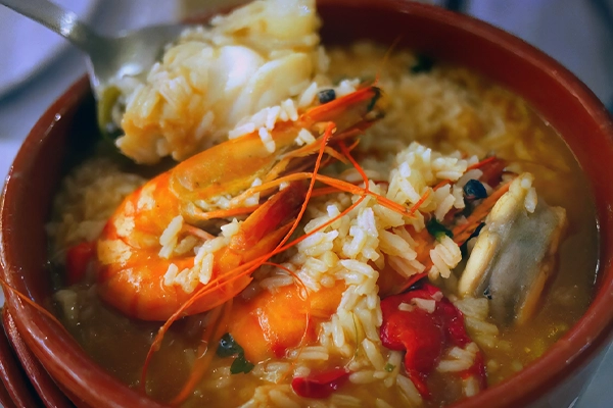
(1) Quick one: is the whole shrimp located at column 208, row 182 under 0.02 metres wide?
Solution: No
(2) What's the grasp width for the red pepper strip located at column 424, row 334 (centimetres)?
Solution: 2
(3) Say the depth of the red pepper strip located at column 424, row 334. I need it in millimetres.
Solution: 230
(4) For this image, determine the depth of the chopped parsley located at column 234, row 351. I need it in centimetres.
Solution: 24
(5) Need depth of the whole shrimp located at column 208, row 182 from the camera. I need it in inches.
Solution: 10
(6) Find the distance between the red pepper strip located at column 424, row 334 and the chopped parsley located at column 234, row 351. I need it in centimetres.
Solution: 5
